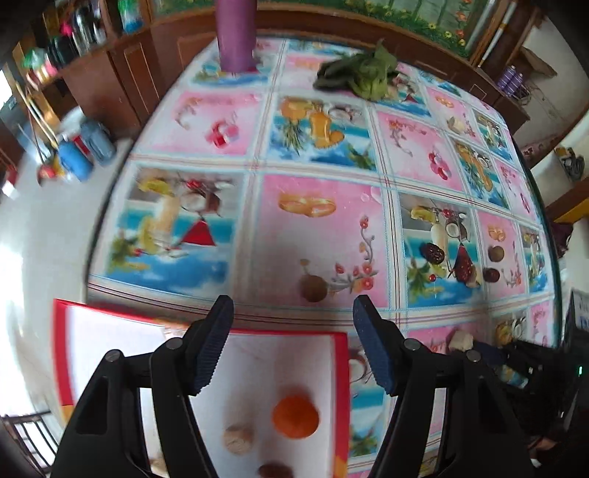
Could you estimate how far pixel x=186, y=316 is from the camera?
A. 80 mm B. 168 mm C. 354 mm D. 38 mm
B
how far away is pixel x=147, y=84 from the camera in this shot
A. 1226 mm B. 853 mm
B
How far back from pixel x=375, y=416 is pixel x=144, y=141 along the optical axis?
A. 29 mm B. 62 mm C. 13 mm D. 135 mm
B
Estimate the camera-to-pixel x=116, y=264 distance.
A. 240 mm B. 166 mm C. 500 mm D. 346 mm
B
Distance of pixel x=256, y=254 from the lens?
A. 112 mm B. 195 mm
B
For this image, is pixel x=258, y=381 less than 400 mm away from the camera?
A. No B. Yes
B
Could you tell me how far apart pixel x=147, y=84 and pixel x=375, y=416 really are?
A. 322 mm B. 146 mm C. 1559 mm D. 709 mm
C
